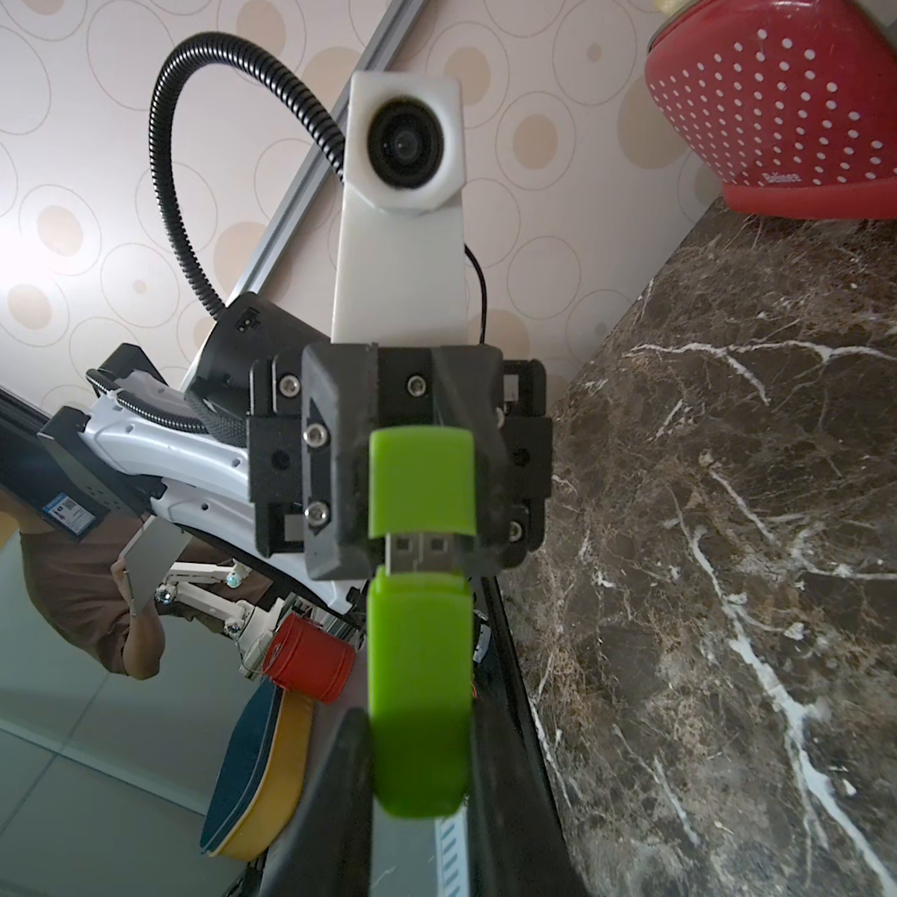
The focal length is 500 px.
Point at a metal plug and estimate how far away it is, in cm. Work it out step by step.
Position in the image: (419, 552)
Edge pixels: (386, 553), (458, 553)
Apparent size = 458 - 386 = 72 px
Actual size ≈ 1.2 cm
Depth = focal length * actual size / apparent size = 500 * 1.2 / 72 = 8.3 cm
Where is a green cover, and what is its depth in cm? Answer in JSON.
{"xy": [419, 661], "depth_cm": 8.6}
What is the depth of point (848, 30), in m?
0.277
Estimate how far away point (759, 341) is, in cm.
41.5
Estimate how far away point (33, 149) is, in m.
0.626
